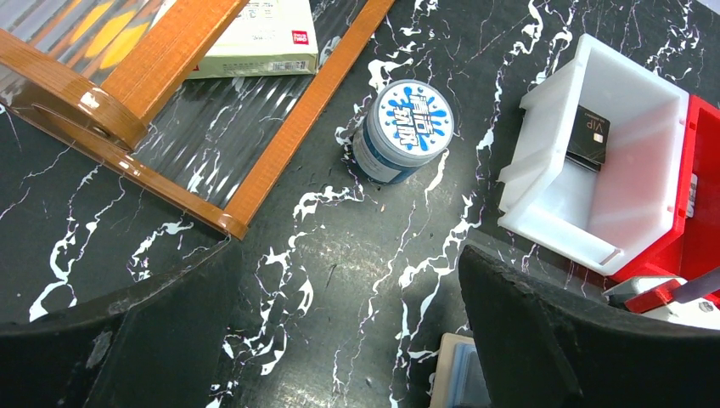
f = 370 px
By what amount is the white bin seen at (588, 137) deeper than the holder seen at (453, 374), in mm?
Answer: 71 mm.
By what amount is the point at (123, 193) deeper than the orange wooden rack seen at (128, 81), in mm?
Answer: 138 mm.
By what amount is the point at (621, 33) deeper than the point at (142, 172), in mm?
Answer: 198 mm.
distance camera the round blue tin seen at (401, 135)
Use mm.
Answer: 268 mm.
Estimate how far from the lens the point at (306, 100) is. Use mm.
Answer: 307 mm.
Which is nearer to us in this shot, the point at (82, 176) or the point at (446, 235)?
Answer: The point at (82, 176).
